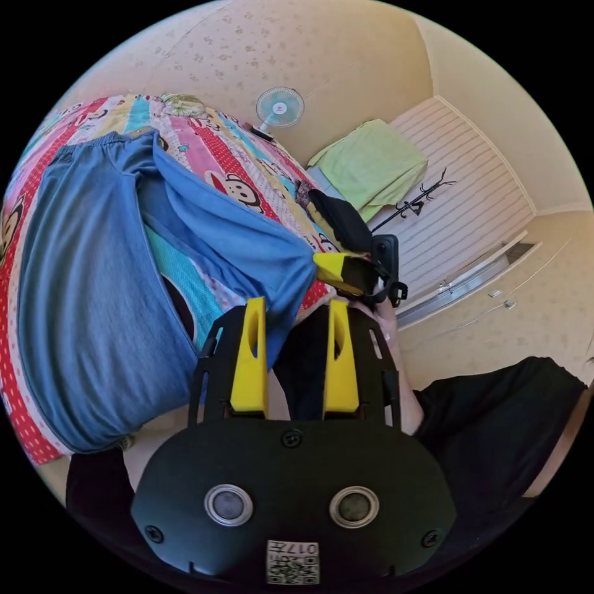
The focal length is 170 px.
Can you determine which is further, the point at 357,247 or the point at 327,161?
the point at 327,161

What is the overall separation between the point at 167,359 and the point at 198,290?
0.319ft

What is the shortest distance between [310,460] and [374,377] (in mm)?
46

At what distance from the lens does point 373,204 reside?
1.61m

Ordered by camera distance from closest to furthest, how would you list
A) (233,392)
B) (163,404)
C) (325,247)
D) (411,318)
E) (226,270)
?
1. (233,392)
2. (163,404)
3. (226,270)
4. (325,247)
5. (411,318)

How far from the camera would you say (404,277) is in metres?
1.93

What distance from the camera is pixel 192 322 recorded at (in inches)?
7.38

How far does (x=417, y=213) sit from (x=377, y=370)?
2187 millimetres

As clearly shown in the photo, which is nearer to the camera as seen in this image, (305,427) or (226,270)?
(305,427)

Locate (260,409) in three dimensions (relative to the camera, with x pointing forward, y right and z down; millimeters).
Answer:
(61, -15, 42)

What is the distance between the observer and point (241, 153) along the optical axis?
1.772 ft

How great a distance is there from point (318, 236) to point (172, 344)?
57.5cm

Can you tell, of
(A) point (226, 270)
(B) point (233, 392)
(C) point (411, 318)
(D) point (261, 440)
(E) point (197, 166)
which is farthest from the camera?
(C) point (411, 318)

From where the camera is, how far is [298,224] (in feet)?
1.78

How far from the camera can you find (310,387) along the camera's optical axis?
1.105ft

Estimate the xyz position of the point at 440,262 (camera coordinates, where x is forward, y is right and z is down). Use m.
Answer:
(1.639, 1.662, -0.478)

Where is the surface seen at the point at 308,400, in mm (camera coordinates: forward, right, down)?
(325, 18, 197)

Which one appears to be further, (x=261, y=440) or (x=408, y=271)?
(x=408, y=271)

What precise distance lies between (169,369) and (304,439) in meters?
0.18

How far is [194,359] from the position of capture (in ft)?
0.57

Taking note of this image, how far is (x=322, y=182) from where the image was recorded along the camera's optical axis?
1.67 m

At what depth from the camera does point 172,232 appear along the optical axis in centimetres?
21.3

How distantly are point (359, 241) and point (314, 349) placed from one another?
1.576 feet
